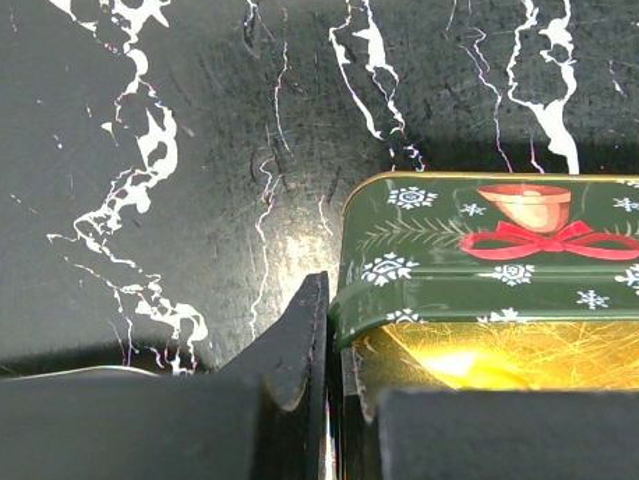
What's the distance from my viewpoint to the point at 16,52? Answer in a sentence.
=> Looking through the camera, the point at 16,52 is about 0.218 meters away.
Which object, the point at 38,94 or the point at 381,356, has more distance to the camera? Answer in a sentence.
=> Of the point at 38,94 and the point at 381,356, the one sitting further away is the point at 38,94.
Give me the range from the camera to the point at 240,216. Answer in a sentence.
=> The point at 240,216 is at a depth of 0.216 meters.
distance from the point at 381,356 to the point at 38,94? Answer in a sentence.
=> Measured in 3D, the distance from the point at 381,356 to the point at 38,94 is 0.191 meters.
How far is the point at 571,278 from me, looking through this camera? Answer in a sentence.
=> Measured from the camera, the point at 571,278 is 0.107 meters away.
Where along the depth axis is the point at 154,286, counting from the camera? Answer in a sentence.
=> Relative to the camera, the point at 154,286 sits at a depth of 0.227 meters.
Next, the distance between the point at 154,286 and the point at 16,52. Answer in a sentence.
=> The 3D distance between the point at 154,286 and the point at 16,52 comes to 0.108 meters.
